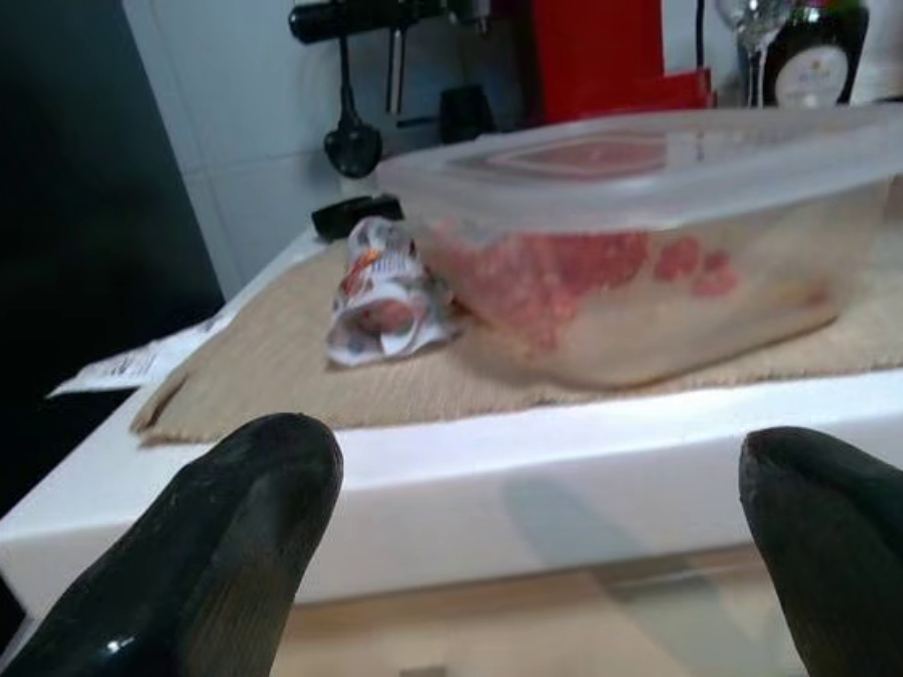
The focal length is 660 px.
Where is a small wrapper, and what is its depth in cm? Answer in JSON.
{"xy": [391, 307], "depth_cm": 21.6}
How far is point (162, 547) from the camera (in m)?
0.063
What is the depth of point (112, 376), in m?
0.252
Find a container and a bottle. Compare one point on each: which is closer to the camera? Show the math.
Container: at (624, 250), depth ≈ 15.1 cm
Bottle: at (815, 55), depth ≈ 53.5 cm
Depths: 15.1 < 53.5
Closer: container
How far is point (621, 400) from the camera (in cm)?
17.7
